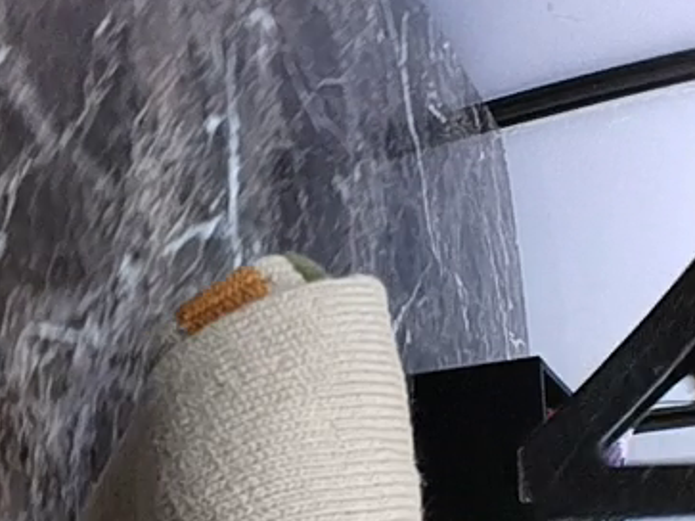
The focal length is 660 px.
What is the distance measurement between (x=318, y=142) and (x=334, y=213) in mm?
37

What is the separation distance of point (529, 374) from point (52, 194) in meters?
0.27

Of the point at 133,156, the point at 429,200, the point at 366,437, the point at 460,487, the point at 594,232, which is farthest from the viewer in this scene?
the point at 594,232

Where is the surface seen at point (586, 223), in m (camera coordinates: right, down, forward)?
(0.282, -0.047, 0.741)

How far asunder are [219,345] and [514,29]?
0.69 meters

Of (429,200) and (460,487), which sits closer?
(460,487)

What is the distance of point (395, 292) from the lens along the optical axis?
38.0 cm

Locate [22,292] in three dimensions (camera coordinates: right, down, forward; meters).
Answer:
(-0.084, 0.007, 0.155)

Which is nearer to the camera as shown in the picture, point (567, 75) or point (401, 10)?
point (401, 10)

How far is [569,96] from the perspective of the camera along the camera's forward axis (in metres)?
0.79

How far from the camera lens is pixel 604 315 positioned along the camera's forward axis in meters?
0.69

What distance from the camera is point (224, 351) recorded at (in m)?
0.10

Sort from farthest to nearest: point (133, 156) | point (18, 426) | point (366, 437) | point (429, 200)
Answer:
point (429, 200) > point (133, 156) > point (18, 426) > point (366, 437)

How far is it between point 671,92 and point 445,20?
30.7cm

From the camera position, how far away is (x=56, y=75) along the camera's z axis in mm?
180

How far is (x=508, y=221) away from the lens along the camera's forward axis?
0.71 meters

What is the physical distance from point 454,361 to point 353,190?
0.16 meters

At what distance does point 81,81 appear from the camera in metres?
0.19

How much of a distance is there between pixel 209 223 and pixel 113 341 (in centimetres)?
6.7

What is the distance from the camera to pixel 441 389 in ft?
1.21

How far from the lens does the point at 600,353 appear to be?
68.2 cm

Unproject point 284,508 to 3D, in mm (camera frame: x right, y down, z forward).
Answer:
(-8, 34, 84)

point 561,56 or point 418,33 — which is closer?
point 418,33
